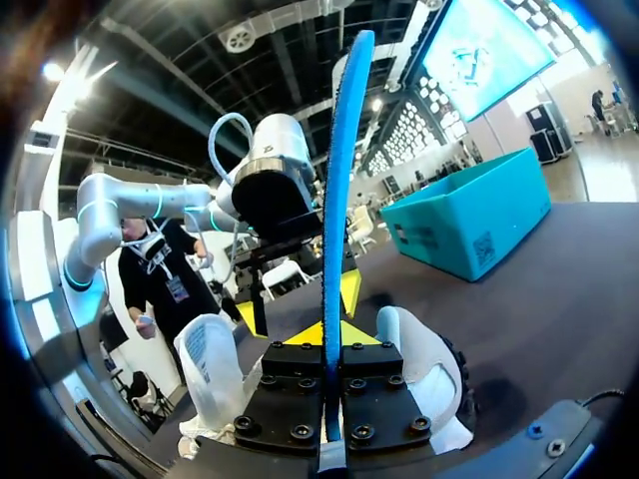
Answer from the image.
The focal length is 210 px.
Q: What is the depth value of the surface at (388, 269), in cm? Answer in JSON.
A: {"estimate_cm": 52.8}
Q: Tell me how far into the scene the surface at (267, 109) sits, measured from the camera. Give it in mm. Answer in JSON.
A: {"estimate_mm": 5085}
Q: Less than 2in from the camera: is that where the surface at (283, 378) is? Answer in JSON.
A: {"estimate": false}
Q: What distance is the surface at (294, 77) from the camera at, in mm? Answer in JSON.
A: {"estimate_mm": 4151}
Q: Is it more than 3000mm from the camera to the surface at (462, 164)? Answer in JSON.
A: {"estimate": true}
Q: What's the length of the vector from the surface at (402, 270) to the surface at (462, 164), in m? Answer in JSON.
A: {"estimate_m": 6.994}
